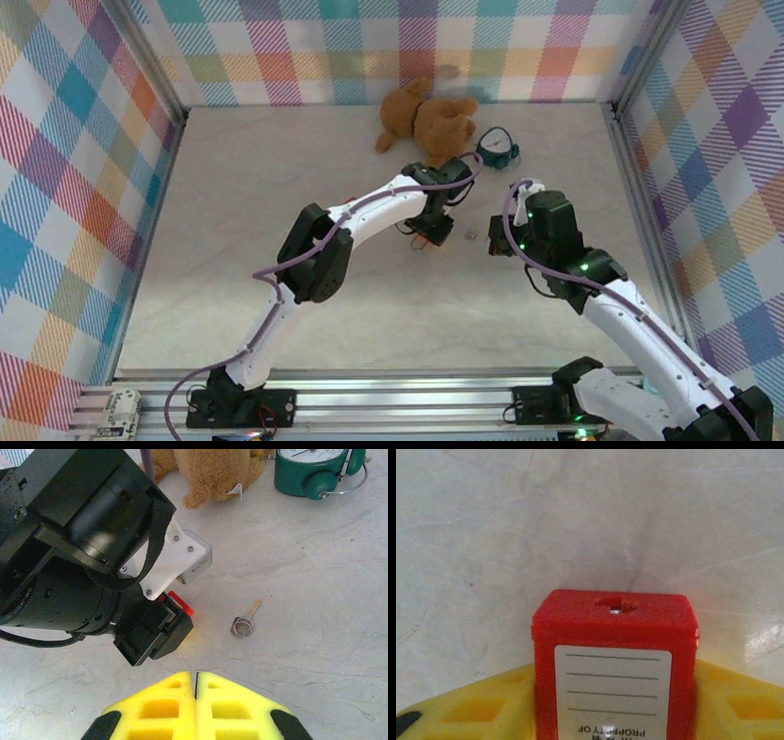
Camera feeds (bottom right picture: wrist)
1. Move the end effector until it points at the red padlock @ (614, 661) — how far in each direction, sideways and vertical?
0.0 inches to the right / 0.9 inches up
